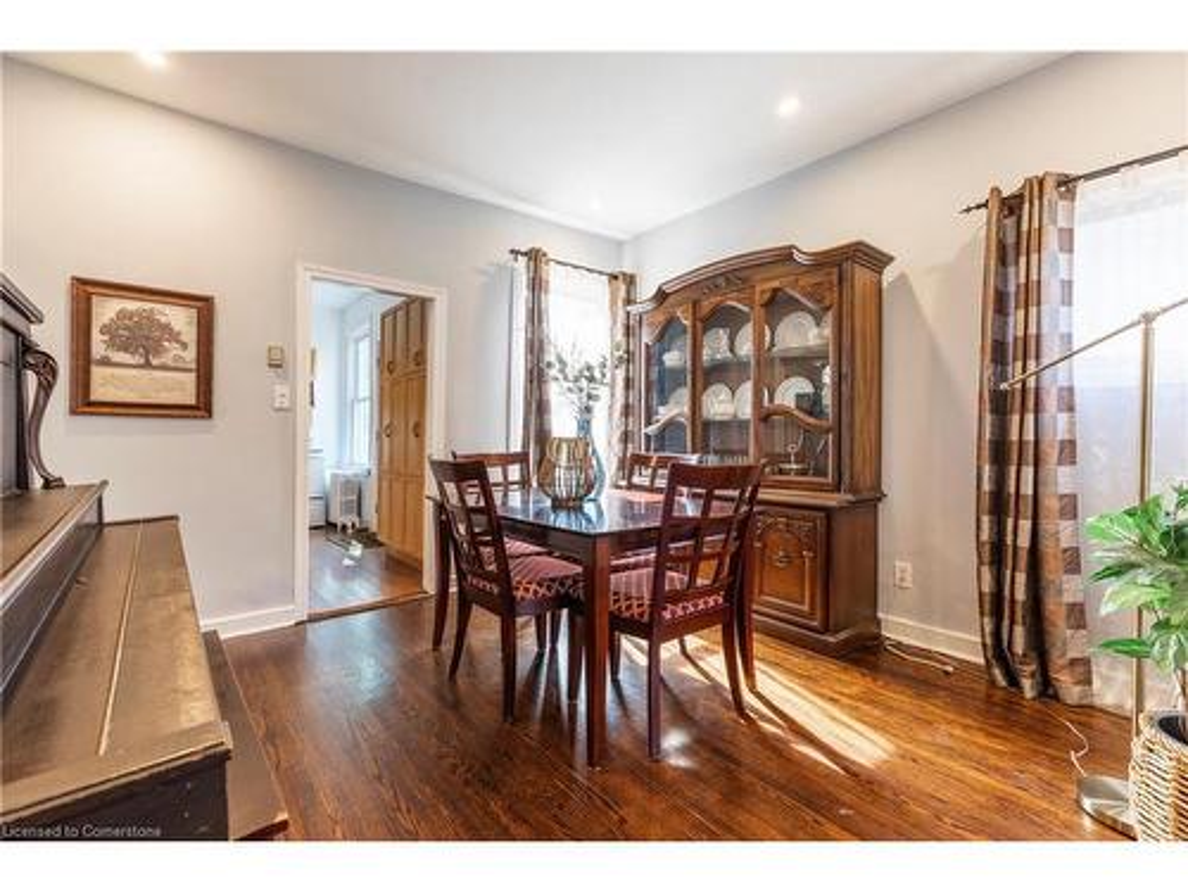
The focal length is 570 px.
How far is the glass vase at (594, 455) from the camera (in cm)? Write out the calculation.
Edges: (584, 413), (597, 497)
True span ≈ 35.9 cm
Apparent span = √((597 - 584)² + (497 - 413)²) = 85 px
Depth = focal length · true span / apparent span = 570 · 35.9 / 85 = 240.7 cm
